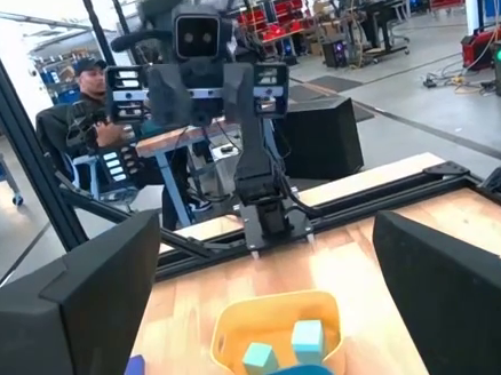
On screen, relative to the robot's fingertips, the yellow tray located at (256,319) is lower.
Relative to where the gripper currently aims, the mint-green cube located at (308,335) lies 7.0 centimetres to the right and 26.1 centimetres down.
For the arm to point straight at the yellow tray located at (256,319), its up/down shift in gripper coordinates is 29.8 centimetres down.
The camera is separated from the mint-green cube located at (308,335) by 40.4 centimetres.
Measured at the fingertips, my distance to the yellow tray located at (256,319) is 41.0 centimetres.
